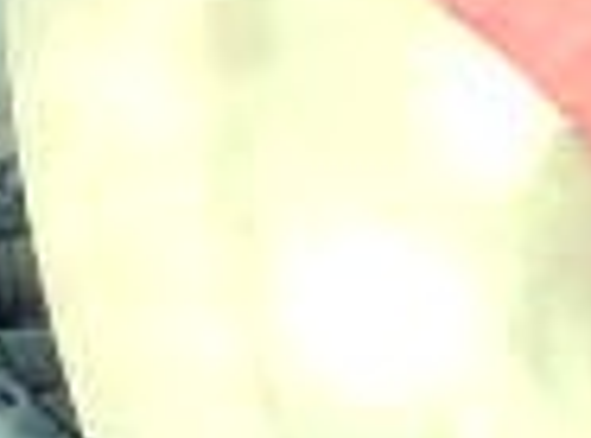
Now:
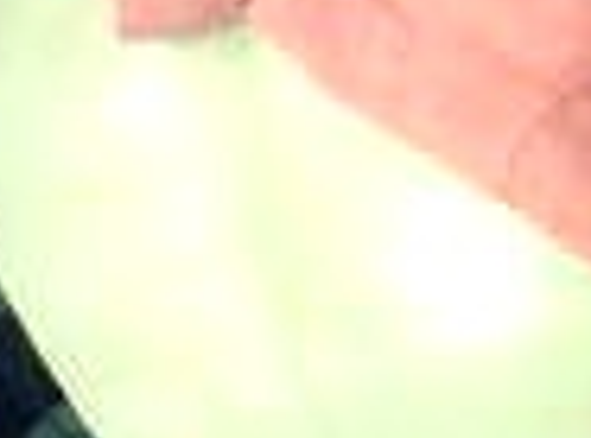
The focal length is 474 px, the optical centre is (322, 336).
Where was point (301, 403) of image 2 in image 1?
[300, 344]
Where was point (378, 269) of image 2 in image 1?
[398, 254]
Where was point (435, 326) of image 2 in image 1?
[424, 301]
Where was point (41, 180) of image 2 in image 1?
[131, 116]
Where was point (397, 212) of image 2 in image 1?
[424, 220]
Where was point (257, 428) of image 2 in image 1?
[249, 362]
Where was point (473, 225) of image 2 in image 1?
[469, 240]
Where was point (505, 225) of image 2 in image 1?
[489, 245]
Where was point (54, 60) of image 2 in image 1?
[193, 31]
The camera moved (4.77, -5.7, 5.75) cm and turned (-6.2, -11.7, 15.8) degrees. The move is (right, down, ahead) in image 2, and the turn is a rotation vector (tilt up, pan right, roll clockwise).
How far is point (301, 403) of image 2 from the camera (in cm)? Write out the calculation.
In image 1: (300, 344)
Lens distortion: small
Corrected for the turn = (300, 344) rotated by (6.2, 11.7, -15.8) degrees = (392, 285)
Parallax in y = 285 - 403 = -118 px
Pixels from centre = 285 - 336 = -51 px
Depth = (focal length × move down - pixels from centre × move ahead) / parallax = (474 × (-5.7) - (-51) × 5.75) / (-118) = (-2701.8 - (-293.25)) / (-118) = -2408.55 / (-118) = 20.4 cm
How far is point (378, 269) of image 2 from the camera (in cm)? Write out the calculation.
In image 1: (398, 254)
Lens distortion: small
Corrected for the turn = (398, 254) rotated by (6.2, 11.7, -15.8) degrees = (469, 162)
Parallax in y = 162 - 269 = -107 px
Pixels from centre = 162 - 336 = -174 px
Depth = (focal length × move down - pixels from centre × move ahead) / parallax = (474 × (-5.7) - (-174) × 5.75) / (-107) = (-2701.8 - (-1000.5)) / (-107) = -1701.3 / (-107) = 15.9 cm
